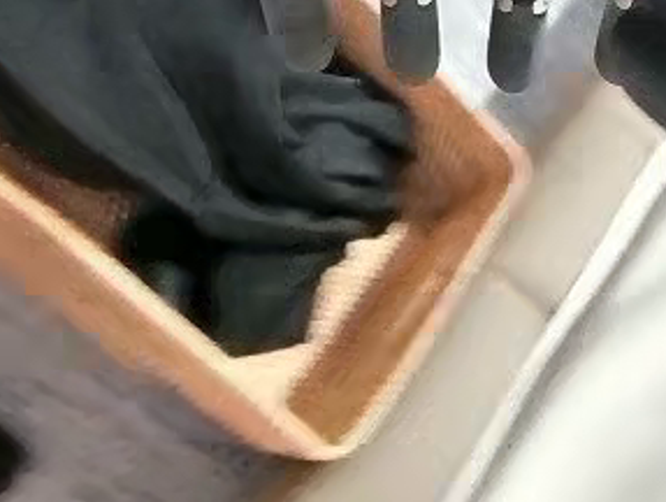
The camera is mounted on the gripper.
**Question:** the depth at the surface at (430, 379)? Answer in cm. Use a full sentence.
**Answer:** The depth of the surface at (430, 379) is 48.9 cm.

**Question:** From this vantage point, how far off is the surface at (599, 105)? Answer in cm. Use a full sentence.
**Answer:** In camera coordinates, the surface at (599, 105) has a depth of 62.1 cm.

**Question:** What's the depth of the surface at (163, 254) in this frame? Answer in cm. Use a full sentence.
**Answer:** In this image, the depth of the surface at (163, 254) is roughly 47.6 cm.

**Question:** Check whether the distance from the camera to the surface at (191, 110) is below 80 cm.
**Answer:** Yes

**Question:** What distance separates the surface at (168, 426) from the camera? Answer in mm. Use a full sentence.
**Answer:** The camera is separated from the surface at (168, 426) by 633 mm.

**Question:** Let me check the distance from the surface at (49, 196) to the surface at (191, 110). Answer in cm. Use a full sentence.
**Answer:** Taking depth into account, the surface at (49, 196) and the surface at (191, 110) are 10.9 cm apart.

